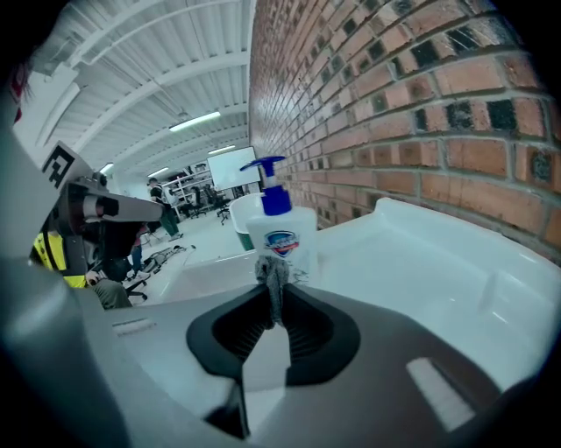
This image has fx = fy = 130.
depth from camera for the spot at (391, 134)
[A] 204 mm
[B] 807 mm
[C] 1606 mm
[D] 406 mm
A
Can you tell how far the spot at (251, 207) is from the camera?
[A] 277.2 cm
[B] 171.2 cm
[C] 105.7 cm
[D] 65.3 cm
B
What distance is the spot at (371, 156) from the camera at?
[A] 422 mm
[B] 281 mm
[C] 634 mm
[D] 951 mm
B
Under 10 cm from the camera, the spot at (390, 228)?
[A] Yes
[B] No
B
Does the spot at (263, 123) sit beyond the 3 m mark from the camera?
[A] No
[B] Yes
A
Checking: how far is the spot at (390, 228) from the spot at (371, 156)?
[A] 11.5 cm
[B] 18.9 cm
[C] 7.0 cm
B
